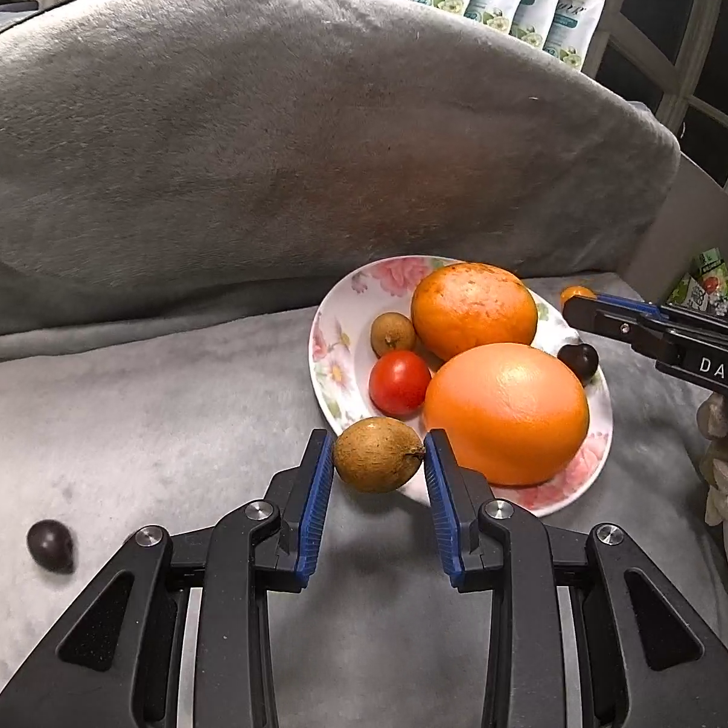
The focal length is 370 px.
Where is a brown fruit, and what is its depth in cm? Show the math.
Position in the image: (378, 454)
Opposite edges: (338, 474), (417, 434)
Span in pixels = √((417 - 338)² + (474 - 434)²) = 89 px
Actual span ≈ 2.8 cm
Depth = focal length × actual span / span in pixels = 370 × 2.8 / 89 = 11.6 cm
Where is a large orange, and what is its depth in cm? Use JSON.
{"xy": [512, 410], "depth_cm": 13.4}
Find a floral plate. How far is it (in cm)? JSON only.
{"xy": [341, 353], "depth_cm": 18.7}
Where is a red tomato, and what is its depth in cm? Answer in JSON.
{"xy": [401, 375], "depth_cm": 17.7}
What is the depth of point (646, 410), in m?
0.232
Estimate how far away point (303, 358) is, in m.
0.205
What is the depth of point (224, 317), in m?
0.217
